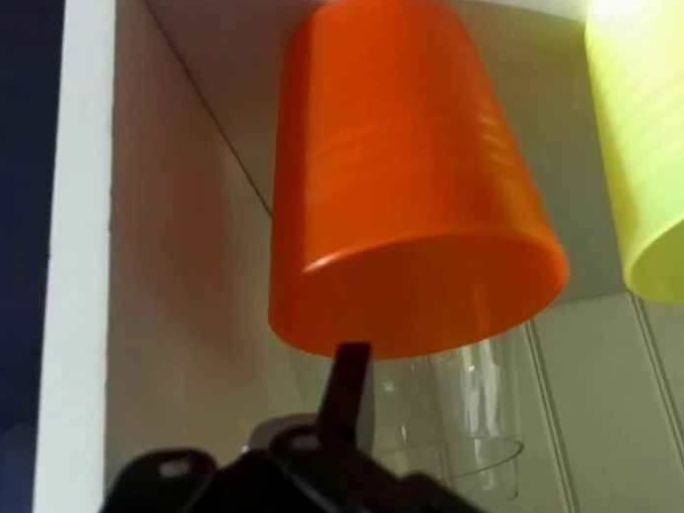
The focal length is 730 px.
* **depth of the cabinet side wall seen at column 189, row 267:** 19.2 cm
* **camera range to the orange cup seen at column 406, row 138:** 16.8 cm
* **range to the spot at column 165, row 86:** 20.3 cm
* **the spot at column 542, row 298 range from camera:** 18.3 cm
